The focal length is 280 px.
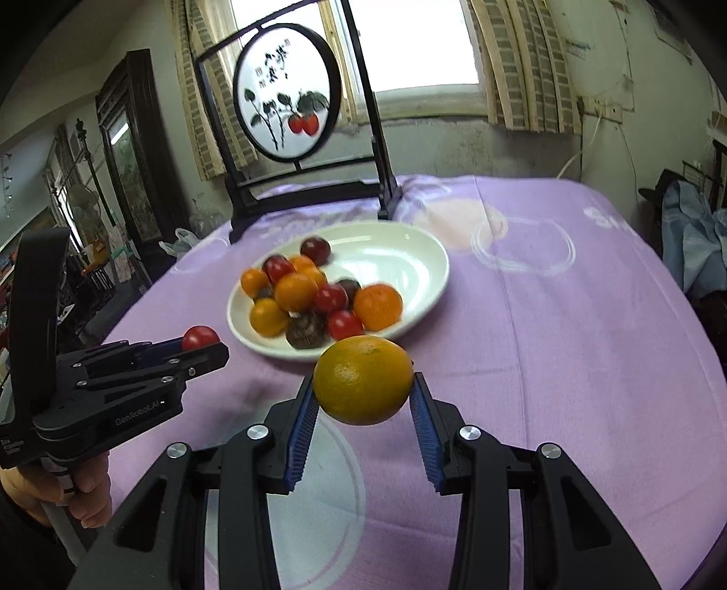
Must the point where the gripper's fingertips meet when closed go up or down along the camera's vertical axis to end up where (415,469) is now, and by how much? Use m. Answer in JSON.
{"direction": "down", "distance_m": 0.070}

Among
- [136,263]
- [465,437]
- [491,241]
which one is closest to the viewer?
[465,437]

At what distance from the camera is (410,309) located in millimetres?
270

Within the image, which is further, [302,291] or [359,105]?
[359,105]

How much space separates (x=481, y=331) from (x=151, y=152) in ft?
5.609

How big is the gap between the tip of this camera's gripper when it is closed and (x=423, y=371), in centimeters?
10.6

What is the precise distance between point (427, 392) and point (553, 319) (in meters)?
0.199

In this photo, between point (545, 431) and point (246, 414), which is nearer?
point (545, 431)

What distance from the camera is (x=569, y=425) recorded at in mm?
149

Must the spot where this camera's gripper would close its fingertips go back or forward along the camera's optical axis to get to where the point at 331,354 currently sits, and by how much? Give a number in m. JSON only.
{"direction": "back", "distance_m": 0.022}

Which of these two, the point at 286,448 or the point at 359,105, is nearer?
the point at 286,448

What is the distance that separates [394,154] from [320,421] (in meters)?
1.055

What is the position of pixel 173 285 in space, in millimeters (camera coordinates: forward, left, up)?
(446, 370, 46)

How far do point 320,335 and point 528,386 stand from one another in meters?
0.180

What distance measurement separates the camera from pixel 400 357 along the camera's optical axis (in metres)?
0.107

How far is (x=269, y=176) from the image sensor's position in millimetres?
509

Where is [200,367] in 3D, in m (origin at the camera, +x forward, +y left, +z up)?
(0.149, 0.102, -0.036)

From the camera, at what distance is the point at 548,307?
23.4 cm

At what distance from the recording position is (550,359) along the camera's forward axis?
0.637 feet

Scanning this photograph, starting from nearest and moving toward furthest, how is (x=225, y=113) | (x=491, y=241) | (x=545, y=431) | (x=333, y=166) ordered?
1. (x=545, y=431)
2. (x=491, y=241)
3. (x=333, y=166)
4. (x=225, y=113)

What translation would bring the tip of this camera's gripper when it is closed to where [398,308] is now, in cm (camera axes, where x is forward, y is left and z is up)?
(11.4, -2.8, 3.7)

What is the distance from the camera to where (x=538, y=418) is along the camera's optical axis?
0.163 metres

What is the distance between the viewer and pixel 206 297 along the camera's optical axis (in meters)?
0.389

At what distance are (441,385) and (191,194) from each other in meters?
1.745

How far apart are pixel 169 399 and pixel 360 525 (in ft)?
0.440

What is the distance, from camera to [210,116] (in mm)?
422

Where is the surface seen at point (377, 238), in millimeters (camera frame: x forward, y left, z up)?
(378, -17, 98)
